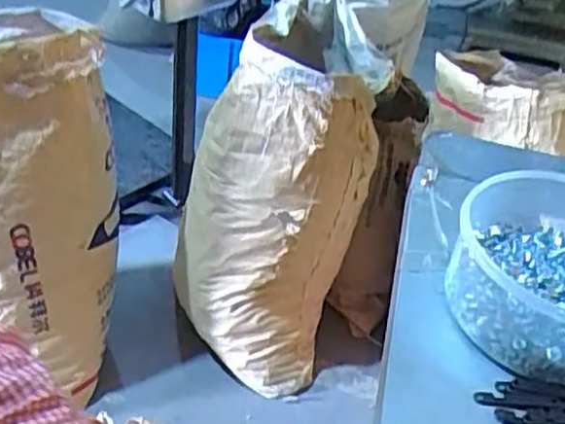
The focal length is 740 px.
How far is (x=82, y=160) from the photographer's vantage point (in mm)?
1156

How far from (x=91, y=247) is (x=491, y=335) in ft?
2.99

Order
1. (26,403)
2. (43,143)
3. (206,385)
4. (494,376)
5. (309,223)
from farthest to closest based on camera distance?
(206,385) → (309,223) → (43,143) → (494,376) → (26,403)

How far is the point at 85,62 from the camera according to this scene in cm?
109.1

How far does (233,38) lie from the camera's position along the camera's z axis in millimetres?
1890

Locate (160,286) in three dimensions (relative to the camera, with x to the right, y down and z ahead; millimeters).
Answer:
(-246, 150, 1484)

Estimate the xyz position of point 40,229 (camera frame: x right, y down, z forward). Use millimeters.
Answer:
(-383, 27, 1159)

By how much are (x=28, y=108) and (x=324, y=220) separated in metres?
0.53

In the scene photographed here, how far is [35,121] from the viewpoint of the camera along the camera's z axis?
42.23 inches

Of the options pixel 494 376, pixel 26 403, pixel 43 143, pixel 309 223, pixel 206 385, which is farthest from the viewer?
pixel 206 385

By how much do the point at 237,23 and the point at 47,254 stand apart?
99.0 centimetres

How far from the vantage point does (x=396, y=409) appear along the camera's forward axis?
444mm

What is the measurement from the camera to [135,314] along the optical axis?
1.51 metres

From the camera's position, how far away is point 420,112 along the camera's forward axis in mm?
1560

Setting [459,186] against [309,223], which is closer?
[459,186]

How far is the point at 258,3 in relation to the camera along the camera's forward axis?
1928 mm

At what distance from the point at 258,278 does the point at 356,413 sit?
0.36m

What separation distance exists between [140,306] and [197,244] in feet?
0.90

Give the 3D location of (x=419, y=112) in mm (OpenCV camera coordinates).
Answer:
(290, -211, 1557)

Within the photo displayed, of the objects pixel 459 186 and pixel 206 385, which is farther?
pixel 206 385

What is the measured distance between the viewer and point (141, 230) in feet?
5.89

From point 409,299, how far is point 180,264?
92.3cm

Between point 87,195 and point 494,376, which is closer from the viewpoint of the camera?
point 494,376
